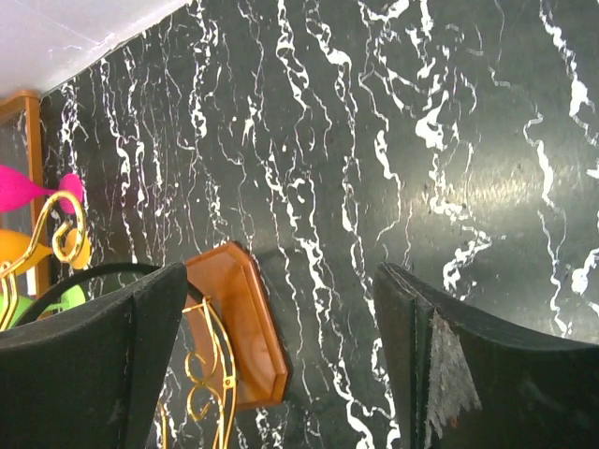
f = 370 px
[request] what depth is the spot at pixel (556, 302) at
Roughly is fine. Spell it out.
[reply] Thirty-three centimetres.
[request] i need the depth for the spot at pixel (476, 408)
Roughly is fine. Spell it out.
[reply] Seven centimetres.
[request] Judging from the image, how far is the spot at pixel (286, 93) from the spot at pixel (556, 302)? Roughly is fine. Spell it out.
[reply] Thirty-seven centimetres.
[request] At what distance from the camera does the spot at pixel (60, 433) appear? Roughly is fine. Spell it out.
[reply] Seven centimetres.
